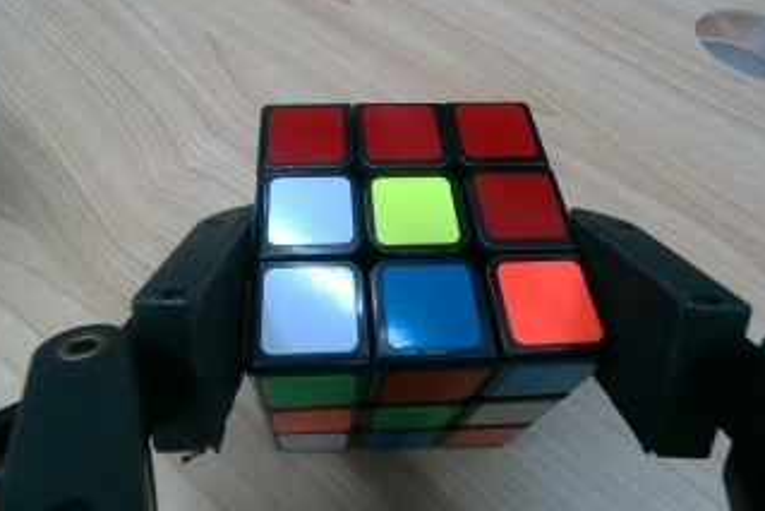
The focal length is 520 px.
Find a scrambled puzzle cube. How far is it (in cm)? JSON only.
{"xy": [425, 332], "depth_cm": 7.2}
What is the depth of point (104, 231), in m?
0.15
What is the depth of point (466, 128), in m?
0.10
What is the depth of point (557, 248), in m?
0.08
